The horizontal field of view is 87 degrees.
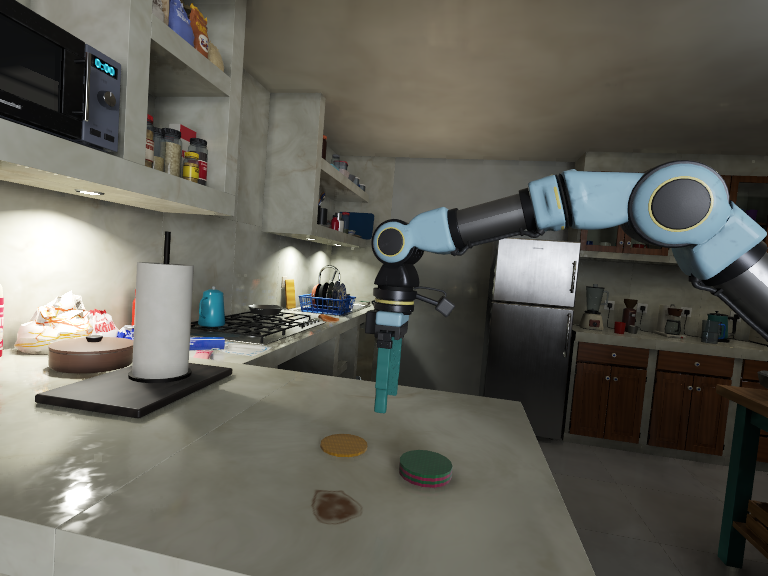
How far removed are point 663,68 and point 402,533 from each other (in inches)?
96.02

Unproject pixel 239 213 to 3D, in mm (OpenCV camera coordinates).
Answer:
(-869, -448, 2453)

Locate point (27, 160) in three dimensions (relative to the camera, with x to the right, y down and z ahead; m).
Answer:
(-0.818, -0.292, 0.935)

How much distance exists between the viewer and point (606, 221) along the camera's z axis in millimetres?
509

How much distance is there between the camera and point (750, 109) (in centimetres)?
237.5

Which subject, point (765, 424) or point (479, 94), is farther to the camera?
point (479, 94)

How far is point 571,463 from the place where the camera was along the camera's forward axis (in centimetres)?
290.1

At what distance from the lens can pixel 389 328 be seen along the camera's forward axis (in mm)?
609

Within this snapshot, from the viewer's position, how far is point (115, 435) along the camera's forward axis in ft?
2.443

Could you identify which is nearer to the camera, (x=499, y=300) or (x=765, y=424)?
(x=765, y=424)

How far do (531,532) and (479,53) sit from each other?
2088 mm

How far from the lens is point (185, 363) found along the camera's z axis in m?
1.051

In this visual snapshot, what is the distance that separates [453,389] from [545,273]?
4.911 ft

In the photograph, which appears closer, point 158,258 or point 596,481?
point 158,258

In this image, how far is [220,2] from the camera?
166.1 cm

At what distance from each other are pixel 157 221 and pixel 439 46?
1551 mm

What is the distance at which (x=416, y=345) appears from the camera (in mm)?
4054

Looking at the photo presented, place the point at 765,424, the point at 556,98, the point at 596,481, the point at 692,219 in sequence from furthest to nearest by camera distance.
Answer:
1. the point at 596,481
2. the point at 556,98
3. the point at 765,424
4. the point at 692,219

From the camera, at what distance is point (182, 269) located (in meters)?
1.011

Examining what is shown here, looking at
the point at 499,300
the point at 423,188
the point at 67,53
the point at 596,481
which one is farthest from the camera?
the point at 423,188

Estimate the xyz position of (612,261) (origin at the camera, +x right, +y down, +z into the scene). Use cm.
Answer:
(205.8, -23.9, 367.3)

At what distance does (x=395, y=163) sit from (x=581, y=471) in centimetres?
303.8

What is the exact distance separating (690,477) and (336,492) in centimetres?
327.9
